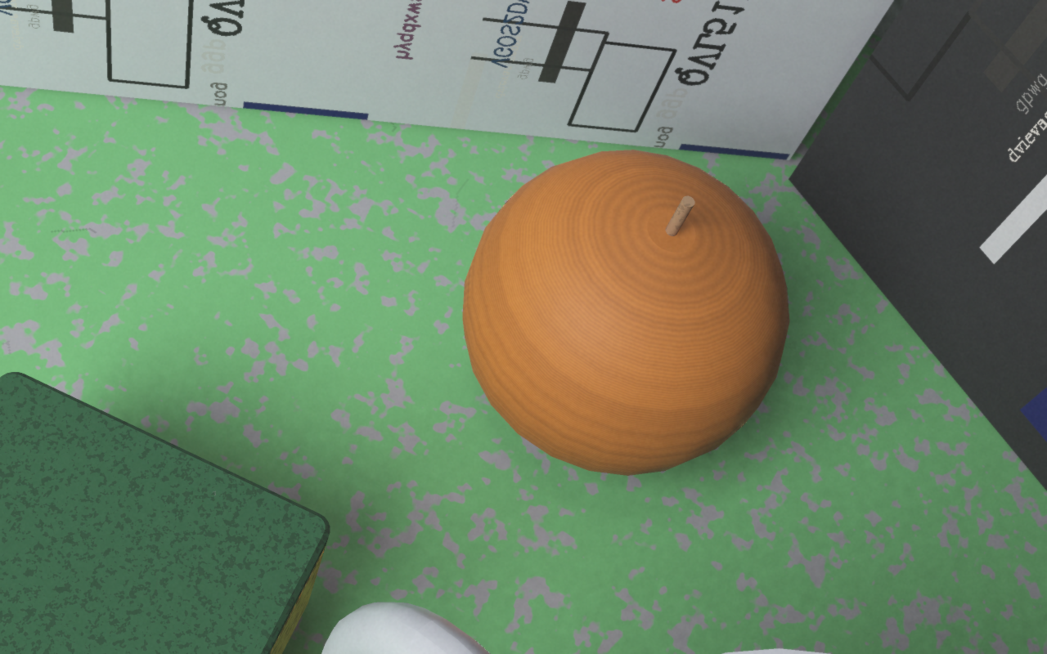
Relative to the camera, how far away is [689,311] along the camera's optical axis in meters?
0.273

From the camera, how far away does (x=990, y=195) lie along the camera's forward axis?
0.321 meters

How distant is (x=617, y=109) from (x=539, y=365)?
0.333 feet

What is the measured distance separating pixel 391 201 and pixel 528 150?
40 millimetres

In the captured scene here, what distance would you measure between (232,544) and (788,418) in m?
0.145

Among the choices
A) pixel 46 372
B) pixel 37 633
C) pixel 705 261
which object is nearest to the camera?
pixel 37 633

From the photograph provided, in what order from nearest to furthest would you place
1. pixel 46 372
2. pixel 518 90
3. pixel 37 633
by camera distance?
pixel 37 633 < pixel 46 372 < pixel 518 90

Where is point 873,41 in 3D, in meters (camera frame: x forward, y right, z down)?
(0.410, 0.101, -0.082)

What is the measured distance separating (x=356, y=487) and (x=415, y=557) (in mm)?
20

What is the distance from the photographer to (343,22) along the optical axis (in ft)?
1.055

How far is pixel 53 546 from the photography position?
244mm

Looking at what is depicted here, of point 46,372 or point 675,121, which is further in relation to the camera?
point 675,121

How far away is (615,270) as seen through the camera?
27.2 centimetres

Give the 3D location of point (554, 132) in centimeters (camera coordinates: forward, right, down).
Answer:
(36.2, 0.8, -4.9)

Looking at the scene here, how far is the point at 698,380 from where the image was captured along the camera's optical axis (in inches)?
10.84

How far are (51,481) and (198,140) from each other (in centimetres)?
11.5

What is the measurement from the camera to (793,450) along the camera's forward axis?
1.098ft

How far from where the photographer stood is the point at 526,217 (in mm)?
285

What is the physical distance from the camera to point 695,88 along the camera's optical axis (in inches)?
13.77

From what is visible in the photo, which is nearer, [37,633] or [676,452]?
[37,633]

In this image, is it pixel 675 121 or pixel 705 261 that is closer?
pixel 705 261

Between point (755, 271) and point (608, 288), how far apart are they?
32mm

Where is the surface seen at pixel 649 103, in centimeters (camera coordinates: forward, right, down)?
(35.4, 3.1, -5.6)
